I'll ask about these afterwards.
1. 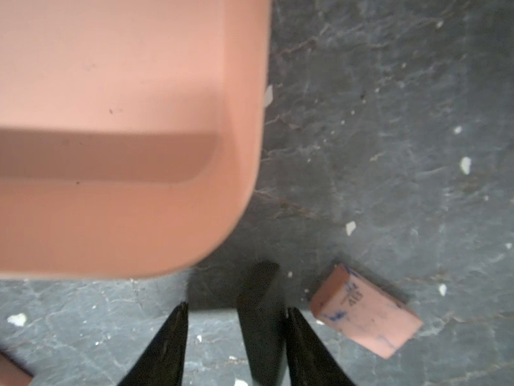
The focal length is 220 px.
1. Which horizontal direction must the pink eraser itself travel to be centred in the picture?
Left
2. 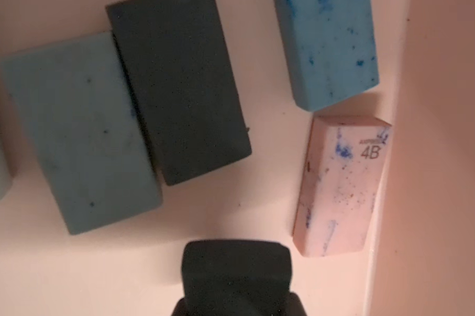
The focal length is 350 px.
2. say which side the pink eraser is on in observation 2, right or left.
Right
